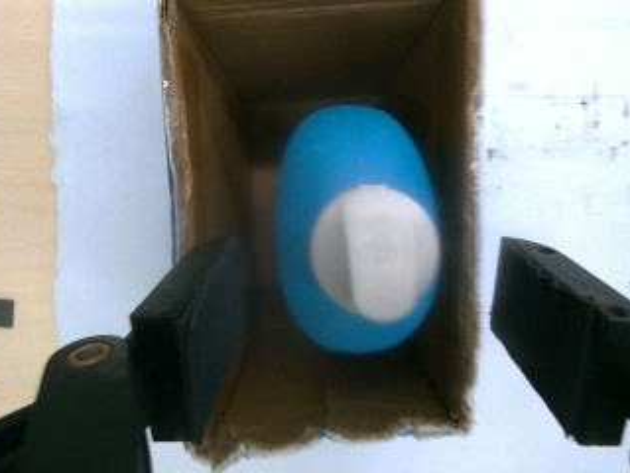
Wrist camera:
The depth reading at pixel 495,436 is 31 cm.
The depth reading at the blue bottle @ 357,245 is 12 cm.
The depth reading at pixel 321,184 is 13 cm.
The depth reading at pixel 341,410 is 16 cm.
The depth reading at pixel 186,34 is 15 cm.
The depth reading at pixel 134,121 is 30 cm.
